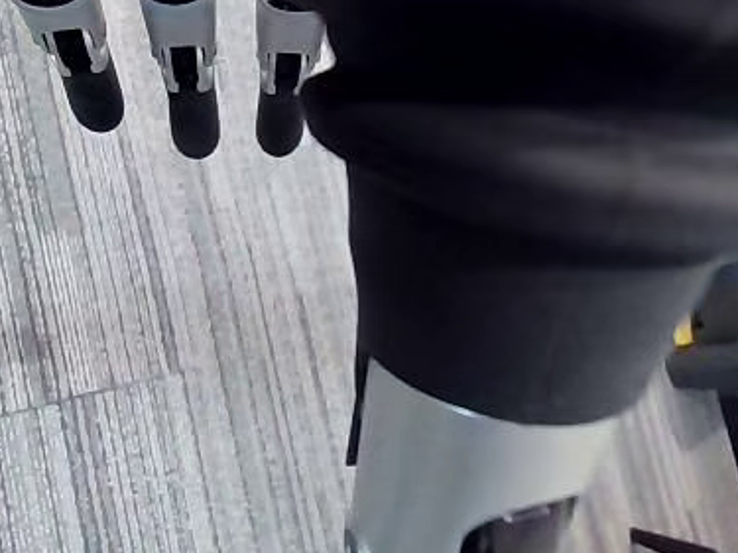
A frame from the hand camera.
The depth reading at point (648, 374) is 3.4 inches.
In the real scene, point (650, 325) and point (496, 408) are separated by 0.8 inches, point to point.
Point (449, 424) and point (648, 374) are 1.2 inches apart.
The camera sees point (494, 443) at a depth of 3.1 inches.
